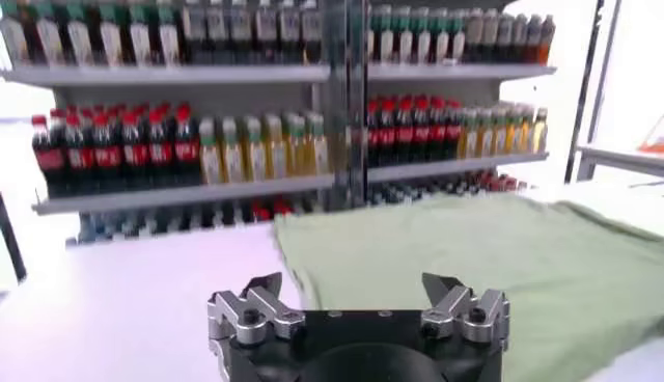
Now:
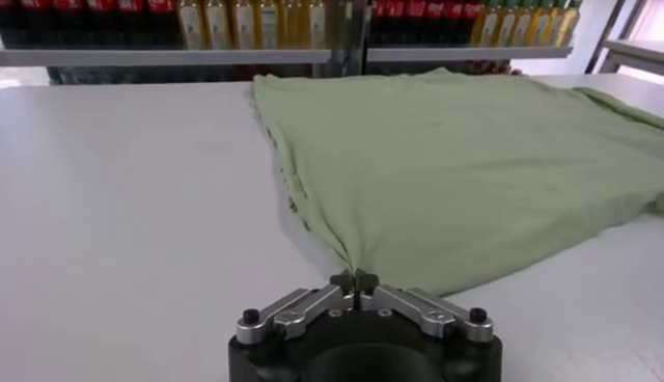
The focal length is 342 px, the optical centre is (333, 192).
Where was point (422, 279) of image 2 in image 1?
out of view
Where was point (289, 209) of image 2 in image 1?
hidden
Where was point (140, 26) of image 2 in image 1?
[167, 171]
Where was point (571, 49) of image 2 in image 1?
[548, 153]
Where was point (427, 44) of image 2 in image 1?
[420, 161]
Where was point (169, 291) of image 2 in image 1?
out of view
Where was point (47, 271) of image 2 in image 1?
out of view
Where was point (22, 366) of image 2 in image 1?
out of view
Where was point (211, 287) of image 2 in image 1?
out of view
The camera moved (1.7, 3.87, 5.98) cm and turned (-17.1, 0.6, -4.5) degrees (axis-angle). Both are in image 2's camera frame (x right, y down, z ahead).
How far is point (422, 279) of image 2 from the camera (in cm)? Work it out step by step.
Same point in image 1: out of view, so can't triangulate
Estimated depth ~ 25.4 cm
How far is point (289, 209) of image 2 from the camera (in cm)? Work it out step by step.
Same point in image 1: hidden, so can't triangulate
Estimated depth ~ 30.6 cm
